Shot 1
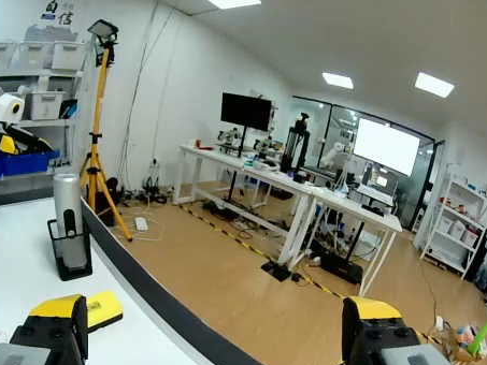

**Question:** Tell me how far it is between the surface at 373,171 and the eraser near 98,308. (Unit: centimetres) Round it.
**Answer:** 220 cm.

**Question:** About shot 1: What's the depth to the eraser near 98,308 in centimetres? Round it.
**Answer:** 25 cm.

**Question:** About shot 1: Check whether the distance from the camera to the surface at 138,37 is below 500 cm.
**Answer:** Yes.

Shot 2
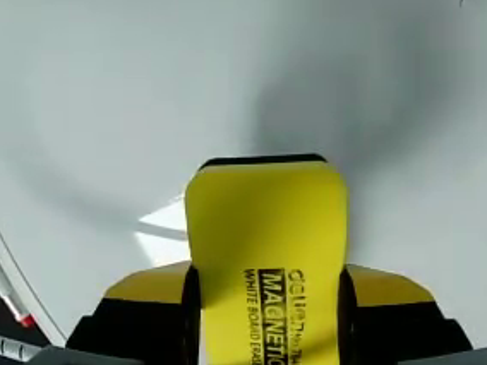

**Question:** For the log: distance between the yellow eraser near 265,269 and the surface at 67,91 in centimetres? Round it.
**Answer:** 15 cm.

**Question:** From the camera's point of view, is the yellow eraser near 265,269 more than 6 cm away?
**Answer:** Yes.

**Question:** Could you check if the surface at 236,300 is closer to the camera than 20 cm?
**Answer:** Yes.

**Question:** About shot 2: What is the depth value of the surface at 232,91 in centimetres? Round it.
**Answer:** 18 cm.

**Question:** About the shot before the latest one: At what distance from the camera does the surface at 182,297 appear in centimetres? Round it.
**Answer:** 128 cm.

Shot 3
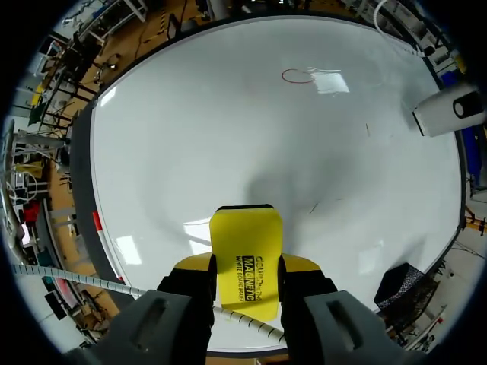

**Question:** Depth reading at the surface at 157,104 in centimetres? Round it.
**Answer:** 18 cm.

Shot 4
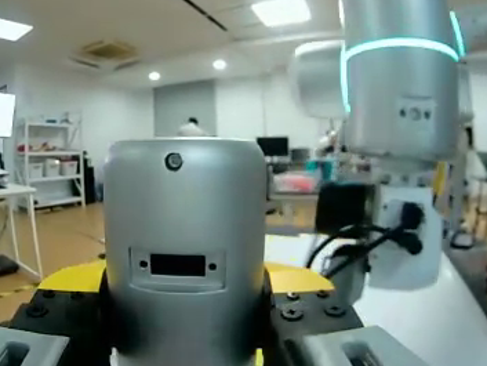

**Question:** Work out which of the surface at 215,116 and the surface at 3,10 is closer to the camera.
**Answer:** The surface at 3,10.

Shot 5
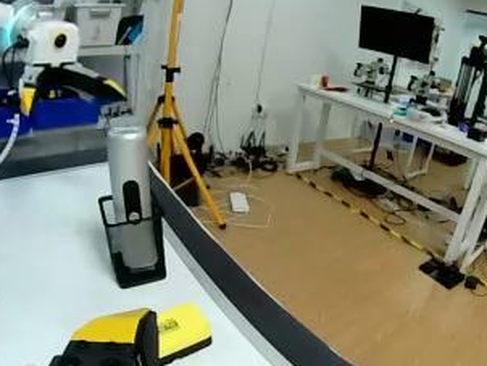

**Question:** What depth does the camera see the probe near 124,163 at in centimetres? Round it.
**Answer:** 40 cm.

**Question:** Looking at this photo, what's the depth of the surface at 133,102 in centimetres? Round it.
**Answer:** 223 cm.

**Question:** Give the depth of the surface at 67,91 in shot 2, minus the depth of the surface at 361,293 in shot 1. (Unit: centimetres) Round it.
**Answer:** -144 cm.

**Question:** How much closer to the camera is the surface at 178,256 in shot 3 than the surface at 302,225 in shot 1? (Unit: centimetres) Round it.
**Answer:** 173 cm.

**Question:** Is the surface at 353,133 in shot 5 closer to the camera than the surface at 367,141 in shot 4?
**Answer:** No.

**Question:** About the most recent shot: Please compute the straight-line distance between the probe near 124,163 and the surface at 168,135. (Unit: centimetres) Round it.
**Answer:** 162 cm.

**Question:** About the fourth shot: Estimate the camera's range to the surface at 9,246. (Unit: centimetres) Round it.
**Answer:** 223 cm.

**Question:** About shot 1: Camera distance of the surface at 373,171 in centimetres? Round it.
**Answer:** 188 cm.

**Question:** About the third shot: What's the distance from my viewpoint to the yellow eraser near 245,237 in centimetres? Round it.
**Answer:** 10 cm.

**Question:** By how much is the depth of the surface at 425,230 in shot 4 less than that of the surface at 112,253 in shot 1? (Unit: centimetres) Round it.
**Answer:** 25 cm.

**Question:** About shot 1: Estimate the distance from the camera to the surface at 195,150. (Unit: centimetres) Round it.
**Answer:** 242 cm.

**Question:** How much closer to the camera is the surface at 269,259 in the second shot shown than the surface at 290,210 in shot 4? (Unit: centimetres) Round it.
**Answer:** 170 cm.

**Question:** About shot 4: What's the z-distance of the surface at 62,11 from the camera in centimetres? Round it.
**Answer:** 240 cm.

